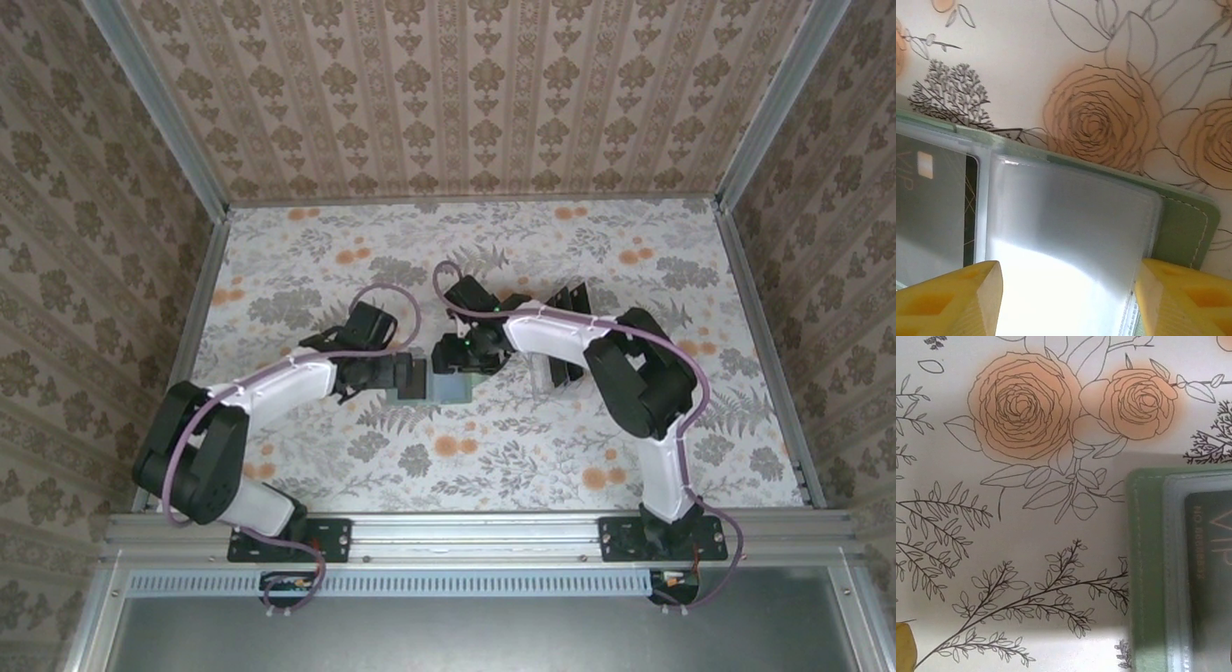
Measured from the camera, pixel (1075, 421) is 0.125 m away.
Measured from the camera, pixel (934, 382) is 0.126 m away.
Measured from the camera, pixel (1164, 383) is 0.125 m away.
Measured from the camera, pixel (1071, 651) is 0.125 m away.
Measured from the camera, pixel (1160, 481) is 0.117 m away.
